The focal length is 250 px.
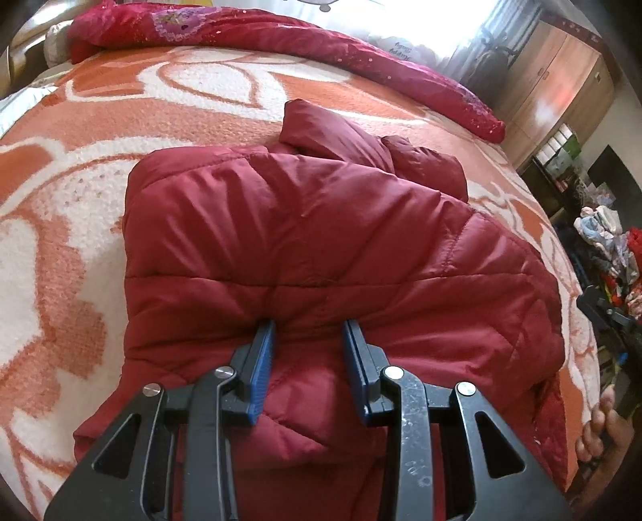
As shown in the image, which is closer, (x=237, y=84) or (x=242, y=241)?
(x=242, y=241)

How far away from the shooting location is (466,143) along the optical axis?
23.03 inches

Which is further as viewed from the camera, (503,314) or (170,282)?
(503,314)

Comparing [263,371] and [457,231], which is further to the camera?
[457,231]

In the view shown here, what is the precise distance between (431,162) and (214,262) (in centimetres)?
26.4

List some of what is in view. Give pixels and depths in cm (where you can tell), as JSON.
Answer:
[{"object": "wooden wardrobe", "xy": [562, 80]}, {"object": "rolled red quilt", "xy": [305, 44]}, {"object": "dark red quilted puffer jacket", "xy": [313, 241], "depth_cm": 10.7}]

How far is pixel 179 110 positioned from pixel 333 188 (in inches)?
11.56

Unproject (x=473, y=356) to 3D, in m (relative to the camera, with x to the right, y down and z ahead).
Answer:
(0.087, 0.050, 0.102)

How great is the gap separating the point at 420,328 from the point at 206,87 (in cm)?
44.3

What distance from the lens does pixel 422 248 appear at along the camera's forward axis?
0.116m

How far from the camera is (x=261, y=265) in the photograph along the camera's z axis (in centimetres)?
10.5

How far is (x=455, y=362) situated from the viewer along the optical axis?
10.1 centimetres

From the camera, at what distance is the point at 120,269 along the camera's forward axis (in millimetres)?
147

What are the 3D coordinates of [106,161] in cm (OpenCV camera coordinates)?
(-21.9, -11.0, 18.5)

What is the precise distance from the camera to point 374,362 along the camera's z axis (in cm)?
8.3

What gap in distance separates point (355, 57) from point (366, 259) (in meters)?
0.777

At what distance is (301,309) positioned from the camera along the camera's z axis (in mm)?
110

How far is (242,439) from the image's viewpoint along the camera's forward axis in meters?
0.070
